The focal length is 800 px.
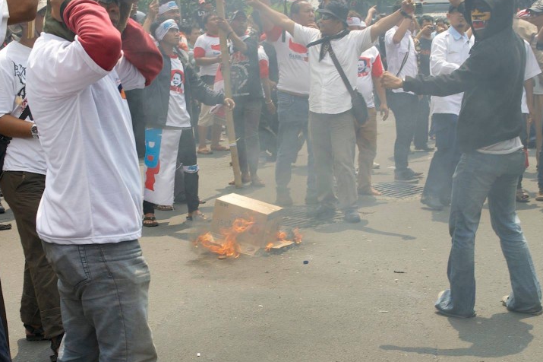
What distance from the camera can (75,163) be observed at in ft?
10.2

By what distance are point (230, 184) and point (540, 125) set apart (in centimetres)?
398

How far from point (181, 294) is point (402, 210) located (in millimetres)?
3244

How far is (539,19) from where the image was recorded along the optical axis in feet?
30.7

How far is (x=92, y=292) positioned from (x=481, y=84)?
10.1 ft

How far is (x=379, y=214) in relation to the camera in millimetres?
8245

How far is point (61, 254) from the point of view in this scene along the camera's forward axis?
10.4 feet

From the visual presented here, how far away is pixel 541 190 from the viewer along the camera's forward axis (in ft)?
28.3

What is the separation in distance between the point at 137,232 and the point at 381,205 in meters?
5.71

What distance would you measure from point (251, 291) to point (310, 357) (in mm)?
1326

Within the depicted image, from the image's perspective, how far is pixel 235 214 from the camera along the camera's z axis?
7.18 meters

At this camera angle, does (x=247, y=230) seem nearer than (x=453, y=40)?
Yes

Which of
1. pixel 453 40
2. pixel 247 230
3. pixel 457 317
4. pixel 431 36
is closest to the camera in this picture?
pixel 457 317

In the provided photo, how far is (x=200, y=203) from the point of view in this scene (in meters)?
9.19

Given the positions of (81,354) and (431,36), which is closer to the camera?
(81,354)

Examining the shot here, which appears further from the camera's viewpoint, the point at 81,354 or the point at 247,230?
the point at 247,230

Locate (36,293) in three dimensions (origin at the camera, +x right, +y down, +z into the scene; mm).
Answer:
(-1368, 655, 4742)

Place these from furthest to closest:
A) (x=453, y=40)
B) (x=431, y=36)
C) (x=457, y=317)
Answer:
1. (x=431, y=36)
2. (x=453, y=40)
3. (x=457, y=317)

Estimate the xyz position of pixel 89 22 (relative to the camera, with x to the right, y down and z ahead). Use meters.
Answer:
(-0.65, -0.57, 2.87)

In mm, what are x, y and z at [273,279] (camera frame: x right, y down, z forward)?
(13, 750, 6148)

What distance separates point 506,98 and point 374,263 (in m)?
1.89

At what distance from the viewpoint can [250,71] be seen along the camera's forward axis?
9.82 meters

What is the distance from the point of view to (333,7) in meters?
7.89
